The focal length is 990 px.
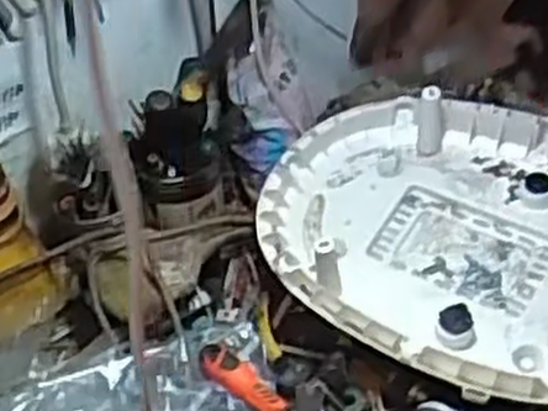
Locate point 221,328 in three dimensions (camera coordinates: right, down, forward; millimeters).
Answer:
(-45, 106, 843)

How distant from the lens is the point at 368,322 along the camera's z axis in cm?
75.3

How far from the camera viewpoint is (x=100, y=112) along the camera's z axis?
857 millimetres

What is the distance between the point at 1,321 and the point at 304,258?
0.839ft

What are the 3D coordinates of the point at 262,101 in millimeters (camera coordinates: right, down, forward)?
(-12, -92, 896)

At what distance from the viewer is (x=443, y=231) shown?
0.847 metres

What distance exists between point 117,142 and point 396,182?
0.804 ft

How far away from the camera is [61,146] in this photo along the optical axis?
30.69 inches

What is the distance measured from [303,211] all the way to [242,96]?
0.118 m

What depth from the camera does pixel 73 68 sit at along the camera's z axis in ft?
2.693

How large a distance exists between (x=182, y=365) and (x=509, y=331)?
253mm

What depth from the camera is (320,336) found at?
83.0 cm

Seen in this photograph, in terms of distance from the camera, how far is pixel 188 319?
852mm

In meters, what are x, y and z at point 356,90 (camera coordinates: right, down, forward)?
(0.083, -0.118, 1.049)

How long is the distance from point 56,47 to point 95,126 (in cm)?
9.1

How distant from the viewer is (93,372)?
748mm

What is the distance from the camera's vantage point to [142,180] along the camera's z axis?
0.863 metres

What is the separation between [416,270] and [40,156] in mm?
346
